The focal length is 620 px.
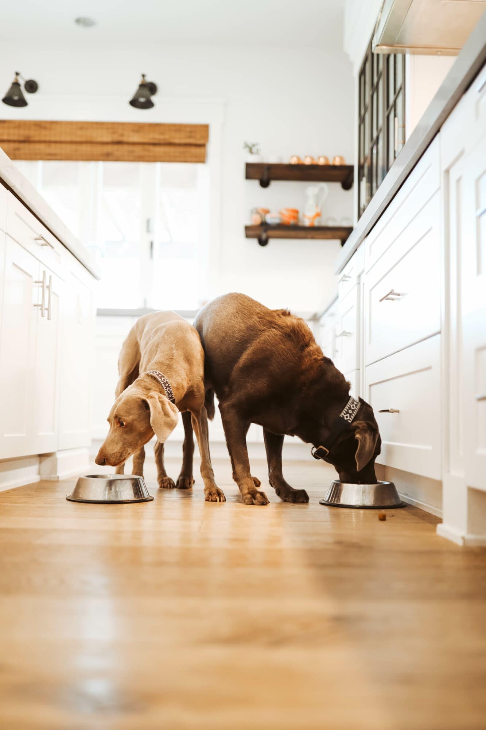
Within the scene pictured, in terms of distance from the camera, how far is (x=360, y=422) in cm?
237

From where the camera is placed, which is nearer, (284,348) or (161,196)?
(284,348)

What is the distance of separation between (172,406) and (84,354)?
1634mm

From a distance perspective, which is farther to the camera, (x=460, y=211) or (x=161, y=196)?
(x=161, y=196)

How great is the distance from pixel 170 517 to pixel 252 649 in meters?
1.17

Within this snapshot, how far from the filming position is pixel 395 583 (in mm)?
1144

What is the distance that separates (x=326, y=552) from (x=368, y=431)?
95 cm

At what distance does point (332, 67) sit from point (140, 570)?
6.19m

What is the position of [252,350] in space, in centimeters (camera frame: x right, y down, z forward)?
(4, -6, 251)

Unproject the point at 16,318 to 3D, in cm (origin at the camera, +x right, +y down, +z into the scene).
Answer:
(-93, -19, 254)

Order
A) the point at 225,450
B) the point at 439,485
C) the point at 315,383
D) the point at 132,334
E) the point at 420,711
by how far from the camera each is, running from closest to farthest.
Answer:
the point at 420,711, the point at 439,485, the point at 315,383, the point at 132,334, the point at 225,450

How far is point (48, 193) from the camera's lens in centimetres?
629

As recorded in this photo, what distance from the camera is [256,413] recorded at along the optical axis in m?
2.53

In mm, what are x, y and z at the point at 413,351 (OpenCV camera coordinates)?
(585, -47, 2119)

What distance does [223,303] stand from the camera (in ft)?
9.09

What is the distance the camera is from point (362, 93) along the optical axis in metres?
5.14

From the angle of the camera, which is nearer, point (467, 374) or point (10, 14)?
point (467, 374)

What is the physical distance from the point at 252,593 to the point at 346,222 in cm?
528

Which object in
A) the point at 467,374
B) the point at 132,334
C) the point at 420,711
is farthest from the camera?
the point at 132,334

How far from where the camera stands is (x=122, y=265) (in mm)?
6254

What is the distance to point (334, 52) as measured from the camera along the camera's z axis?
20.6 ft

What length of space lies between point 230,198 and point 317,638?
18.7 feet

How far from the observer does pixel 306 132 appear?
618 cm
